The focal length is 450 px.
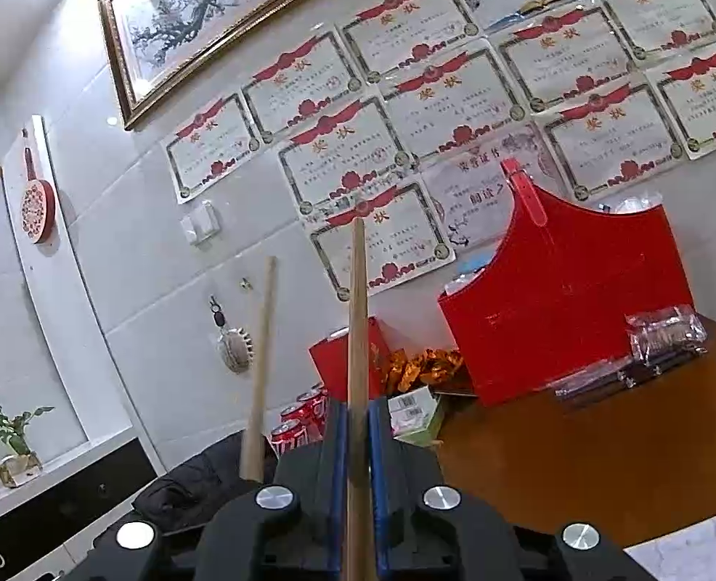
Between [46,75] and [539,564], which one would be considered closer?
[539,564]

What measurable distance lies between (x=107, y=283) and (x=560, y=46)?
4.523 feet

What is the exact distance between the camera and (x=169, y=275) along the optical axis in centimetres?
114.9

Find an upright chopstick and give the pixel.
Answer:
[357, 320]

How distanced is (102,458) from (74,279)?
1.940ft

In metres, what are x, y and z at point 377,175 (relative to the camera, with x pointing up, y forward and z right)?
(0.242, 0.919, 0.042)

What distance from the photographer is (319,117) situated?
942mm

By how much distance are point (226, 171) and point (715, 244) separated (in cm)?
112.1

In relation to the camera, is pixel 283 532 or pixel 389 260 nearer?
pixel 283 532

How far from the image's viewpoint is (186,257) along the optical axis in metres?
1.119

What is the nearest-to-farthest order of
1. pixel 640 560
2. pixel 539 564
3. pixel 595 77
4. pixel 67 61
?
1. pixel 539 564
2. pixel 640 560
3. pixel 595 77
4. pixel 67 61

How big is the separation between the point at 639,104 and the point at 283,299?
35.27 inches

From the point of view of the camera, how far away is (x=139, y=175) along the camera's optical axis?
1140 mm

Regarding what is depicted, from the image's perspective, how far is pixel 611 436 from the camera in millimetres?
440

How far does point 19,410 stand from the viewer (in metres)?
1.169

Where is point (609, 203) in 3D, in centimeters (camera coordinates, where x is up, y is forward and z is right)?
(17.3, 77.1, 49.3)

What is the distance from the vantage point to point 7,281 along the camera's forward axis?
1.303 metres

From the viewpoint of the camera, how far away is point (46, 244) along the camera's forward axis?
1.302 meters
